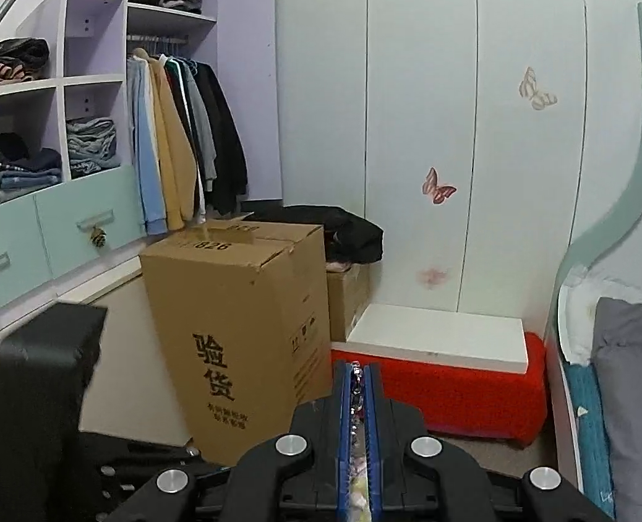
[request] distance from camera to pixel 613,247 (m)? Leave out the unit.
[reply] 1.1
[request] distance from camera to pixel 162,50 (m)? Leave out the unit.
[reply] 1.3
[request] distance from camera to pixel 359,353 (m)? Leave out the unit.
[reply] 1.3
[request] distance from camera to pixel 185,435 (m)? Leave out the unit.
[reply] 1.2
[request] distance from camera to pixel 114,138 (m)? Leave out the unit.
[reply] 1.0
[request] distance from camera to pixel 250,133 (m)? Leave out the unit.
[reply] 1.4
